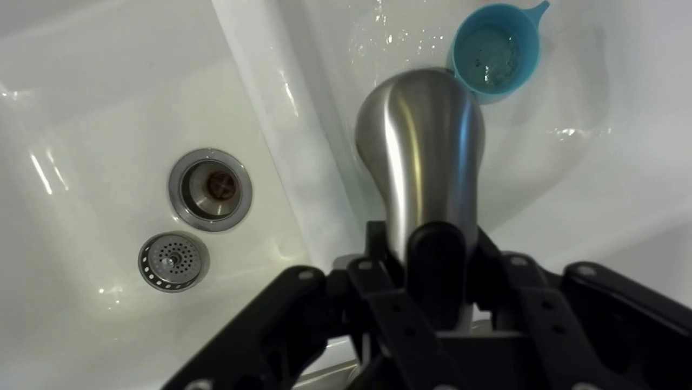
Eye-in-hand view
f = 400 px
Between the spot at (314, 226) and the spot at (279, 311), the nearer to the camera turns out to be the spot at (279, 311).
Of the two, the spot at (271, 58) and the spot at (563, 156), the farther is the spot at (563, 156).
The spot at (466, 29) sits 18.3 inches from the camera.
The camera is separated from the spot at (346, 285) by 4.8 inches.
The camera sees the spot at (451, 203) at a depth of 5.4 inches.
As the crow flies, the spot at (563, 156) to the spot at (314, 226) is 13.8 inches.
